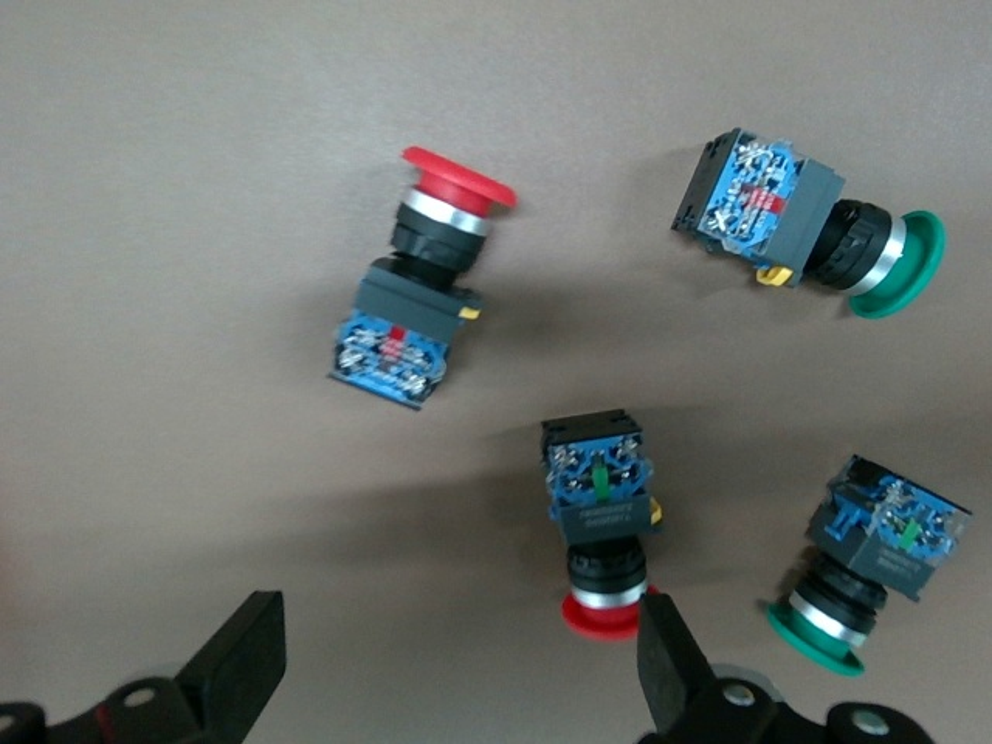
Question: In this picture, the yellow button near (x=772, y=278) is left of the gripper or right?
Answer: right

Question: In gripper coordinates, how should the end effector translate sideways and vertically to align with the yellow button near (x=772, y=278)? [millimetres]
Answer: 102 millimetres right, 93 millimetres up

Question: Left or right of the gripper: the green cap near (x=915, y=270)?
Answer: right

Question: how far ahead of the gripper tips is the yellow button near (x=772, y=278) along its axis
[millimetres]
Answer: about 47 millimetres

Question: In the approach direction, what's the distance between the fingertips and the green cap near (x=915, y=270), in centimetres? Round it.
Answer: about 4 centimetres

